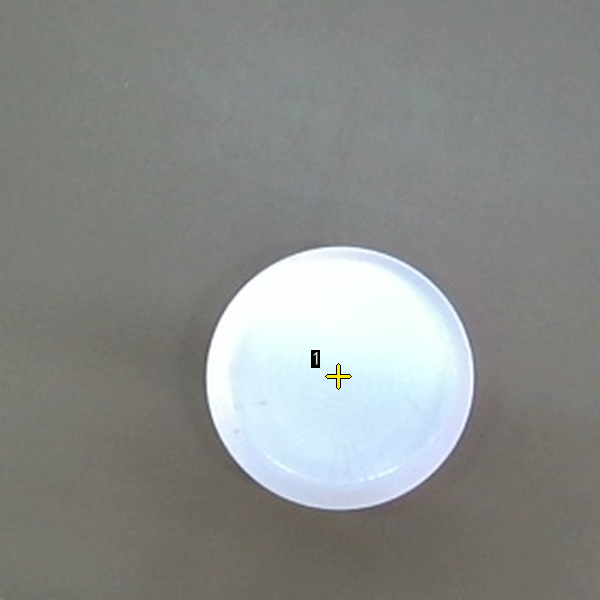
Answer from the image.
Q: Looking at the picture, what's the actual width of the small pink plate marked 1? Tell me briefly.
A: Roughly 18.7 centimeters.
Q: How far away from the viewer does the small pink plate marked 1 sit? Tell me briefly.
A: About 57.6 centimeters from the camera.
